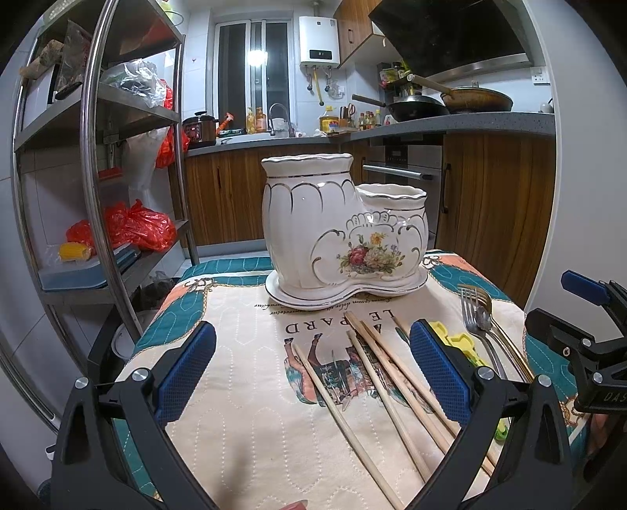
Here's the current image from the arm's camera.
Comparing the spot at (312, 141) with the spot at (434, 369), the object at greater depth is the spot at (312, 141).
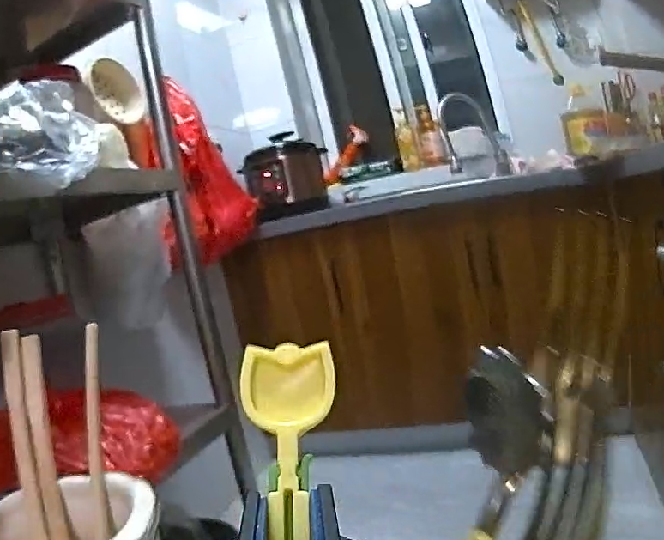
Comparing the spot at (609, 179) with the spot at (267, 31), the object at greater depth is the spot at (267, 31).
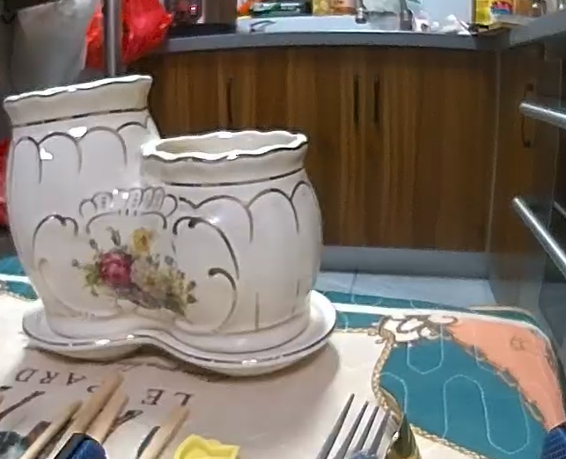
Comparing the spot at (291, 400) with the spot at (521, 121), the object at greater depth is the spot at (521, 121).
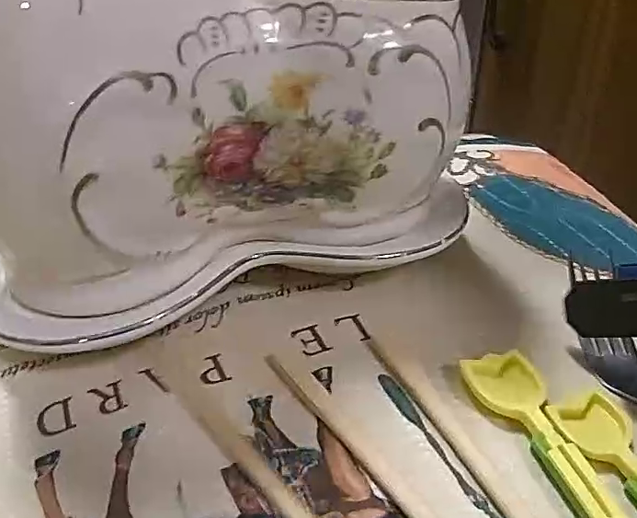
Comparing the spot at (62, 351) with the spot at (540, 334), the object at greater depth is the spot at (540, 334).
